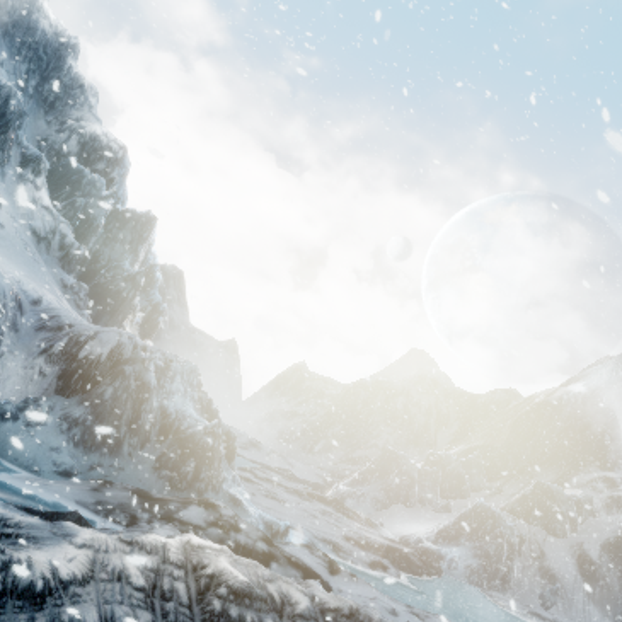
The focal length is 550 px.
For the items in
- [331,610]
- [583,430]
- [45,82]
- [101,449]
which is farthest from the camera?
[583,430]

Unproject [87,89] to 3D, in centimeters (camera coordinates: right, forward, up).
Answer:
(-1672, 4427, 1690)

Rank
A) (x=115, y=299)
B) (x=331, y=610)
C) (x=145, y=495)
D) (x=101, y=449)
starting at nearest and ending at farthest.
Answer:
(x=331, y=610), (x=145, y=495), (x=101, y=449), (x=115, y=299)

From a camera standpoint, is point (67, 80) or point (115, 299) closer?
point (115, 299)

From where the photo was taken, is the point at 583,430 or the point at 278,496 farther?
the point at 583,430

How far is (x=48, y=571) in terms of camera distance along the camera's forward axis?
296 inches

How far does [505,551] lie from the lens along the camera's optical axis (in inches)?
1624

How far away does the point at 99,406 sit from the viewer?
67.3 ft

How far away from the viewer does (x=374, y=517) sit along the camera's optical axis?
49989 millimetres

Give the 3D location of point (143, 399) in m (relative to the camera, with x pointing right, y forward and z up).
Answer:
(-6.27, 21.85, -3.46)

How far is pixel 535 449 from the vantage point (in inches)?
2524

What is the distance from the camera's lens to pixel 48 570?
7549 mm

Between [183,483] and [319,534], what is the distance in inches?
388

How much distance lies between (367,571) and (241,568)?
16.9 meters

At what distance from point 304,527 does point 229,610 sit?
21.4 m

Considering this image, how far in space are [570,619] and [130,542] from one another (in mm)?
40674

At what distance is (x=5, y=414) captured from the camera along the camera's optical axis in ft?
60.2

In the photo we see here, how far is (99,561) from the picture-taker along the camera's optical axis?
8.65 m

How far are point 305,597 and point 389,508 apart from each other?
4471 centimetres

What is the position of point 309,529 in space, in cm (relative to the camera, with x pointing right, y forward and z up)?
(9, 2953, -1186)

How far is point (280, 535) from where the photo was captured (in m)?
22.5

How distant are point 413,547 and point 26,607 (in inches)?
1320

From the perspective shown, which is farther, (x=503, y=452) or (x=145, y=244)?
(x=503, y=452)
